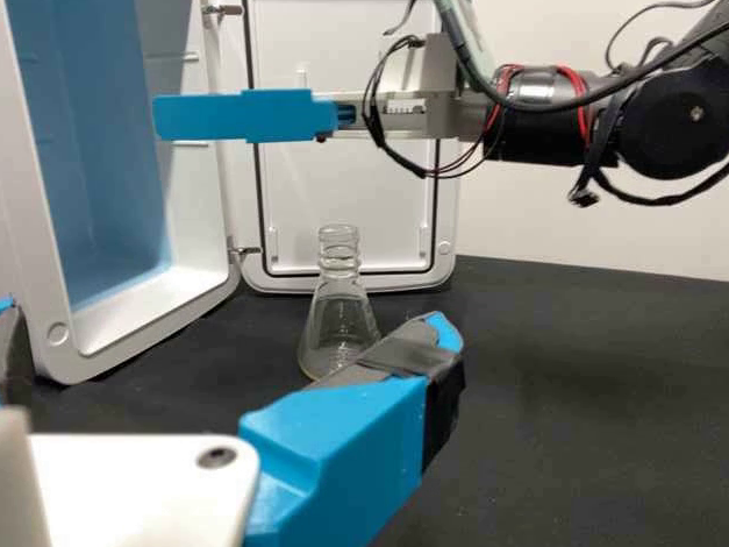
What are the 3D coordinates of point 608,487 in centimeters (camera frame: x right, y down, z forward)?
(16.0, 14.0, 34.7)

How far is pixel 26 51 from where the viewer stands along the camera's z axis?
0.598 metres

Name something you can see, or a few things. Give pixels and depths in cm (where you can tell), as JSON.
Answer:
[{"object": "door", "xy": [344, 182], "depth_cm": 63.2}, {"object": "flask", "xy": [340, 306]}]

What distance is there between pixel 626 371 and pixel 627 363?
17 millimetres

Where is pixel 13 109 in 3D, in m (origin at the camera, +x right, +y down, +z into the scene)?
(-0.253, -0.118, 0.381)

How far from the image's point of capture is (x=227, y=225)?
2.067 feet

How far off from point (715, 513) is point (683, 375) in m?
0.182

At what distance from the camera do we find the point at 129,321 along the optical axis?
52.5 centimetres

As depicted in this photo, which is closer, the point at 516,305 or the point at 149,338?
the point at 149,338

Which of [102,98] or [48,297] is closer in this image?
[48,297]

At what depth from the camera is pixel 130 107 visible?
622 millimetres

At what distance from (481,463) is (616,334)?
277 mm

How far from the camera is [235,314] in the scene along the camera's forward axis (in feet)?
1.987

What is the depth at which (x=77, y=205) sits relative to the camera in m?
0.685

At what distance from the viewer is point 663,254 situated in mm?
740

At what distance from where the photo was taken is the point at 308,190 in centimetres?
63.2

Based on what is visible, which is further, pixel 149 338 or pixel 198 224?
pixel 198 224

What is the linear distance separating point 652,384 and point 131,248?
0.617m
